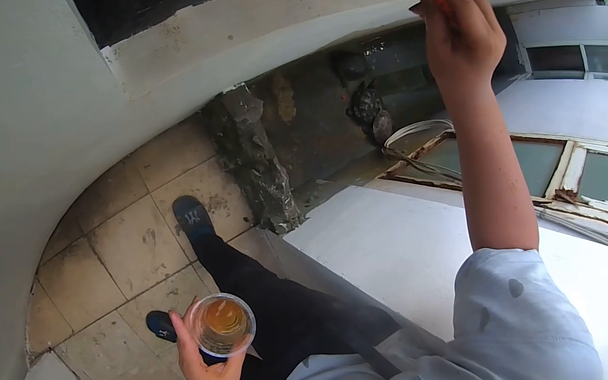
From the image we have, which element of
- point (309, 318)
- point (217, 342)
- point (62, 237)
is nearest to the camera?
point (217, 342)

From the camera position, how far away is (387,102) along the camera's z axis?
1707 millimetres

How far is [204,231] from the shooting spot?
998 mm

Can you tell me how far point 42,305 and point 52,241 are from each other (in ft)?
1.053

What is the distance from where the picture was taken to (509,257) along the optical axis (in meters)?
0.259

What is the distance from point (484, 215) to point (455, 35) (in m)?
0.208

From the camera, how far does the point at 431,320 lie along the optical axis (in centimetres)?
44.6

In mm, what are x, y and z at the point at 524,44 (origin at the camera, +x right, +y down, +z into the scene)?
(2525, -1705, 2231)

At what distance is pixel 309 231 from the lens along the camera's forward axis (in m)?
0.942

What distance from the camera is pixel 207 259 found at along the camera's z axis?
923 millimetres

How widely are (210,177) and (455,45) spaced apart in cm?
103.2

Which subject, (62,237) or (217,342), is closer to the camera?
(217,342)

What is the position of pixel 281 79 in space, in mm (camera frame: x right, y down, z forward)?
(-100, -535, 1319)

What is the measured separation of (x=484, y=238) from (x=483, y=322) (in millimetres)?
121

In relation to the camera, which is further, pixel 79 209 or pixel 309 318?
pixel 79 209

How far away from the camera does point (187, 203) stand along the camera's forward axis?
3.490 ft

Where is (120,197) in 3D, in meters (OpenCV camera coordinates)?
(-0.705, 0.018, 0.952)

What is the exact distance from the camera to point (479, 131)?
0.834 ft

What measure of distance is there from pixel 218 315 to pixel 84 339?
1.056 m

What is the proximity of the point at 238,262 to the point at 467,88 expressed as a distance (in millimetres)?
799

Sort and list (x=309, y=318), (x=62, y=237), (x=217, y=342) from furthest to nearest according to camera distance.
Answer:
(x=62, y=237) > (x=309, y=318) > (x=217, y=342)

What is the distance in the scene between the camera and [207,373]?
305 millimetres

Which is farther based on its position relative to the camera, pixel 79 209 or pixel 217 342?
pixel 79 209
